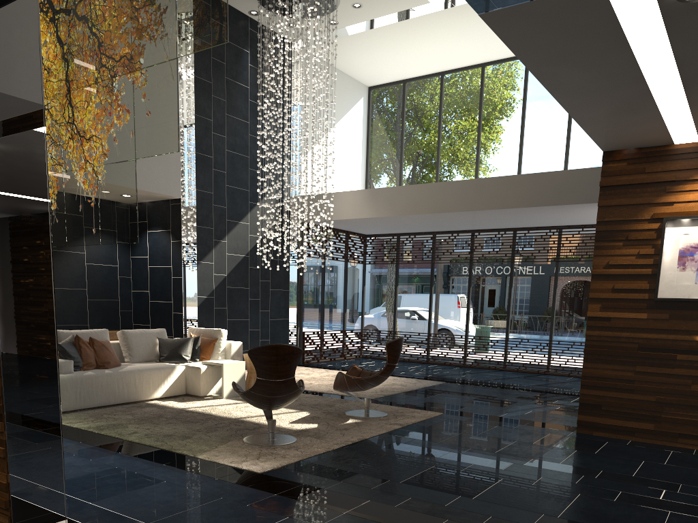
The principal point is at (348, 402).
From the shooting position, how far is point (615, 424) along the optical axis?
5953 mm

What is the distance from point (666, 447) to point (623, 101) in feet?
10.3

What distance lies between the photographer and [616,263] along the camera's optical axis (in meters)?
5.75

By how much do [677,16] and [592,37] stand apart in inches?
16.8

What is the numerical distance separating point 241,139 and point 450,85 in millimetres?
4705

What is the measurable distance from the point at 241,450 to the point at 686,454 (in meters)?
4.02

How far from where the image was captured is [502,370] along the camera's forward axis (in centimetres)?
1194

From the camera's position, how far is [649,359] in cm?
572

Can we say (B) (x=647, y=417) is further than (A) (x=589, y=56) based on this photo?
Yes

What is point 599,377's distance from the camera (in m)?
6.00

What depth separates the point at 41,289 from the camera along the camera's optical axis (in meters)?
3.17

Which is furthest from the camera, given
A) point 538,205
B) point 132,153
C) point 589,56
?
point 538,205

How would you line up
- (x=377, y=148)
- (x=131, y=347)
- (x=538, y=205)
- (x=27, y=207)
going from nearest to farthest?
1. (x=27, y=207)
2. (x=131, y=347)
3. (x=538, y=205)
4. (x=377, y=148)

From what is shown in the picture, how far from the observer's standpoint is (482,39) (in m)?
10.4

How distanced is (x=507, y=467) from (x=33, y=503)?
339 centimetres

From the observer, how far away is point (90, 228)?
448 centimetres

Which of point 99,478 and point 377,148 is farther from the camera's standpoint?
point 377,148

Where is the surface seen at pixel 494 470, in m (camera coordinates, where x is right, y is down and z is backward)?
(1.16, 0.54, -4.68)

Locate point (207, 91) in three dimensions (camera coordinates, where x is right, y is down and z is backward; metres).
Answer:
(-2.23, -4.91, -9.27)

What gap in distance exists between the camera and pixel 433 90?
1206 centimetres

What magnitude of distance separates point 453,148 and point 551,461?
900 cm

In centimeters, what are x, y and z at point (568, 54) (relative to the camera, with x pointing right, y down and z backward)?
(132, -211, -355)

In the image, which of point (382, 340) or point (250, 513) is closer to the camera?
point (250, 513)
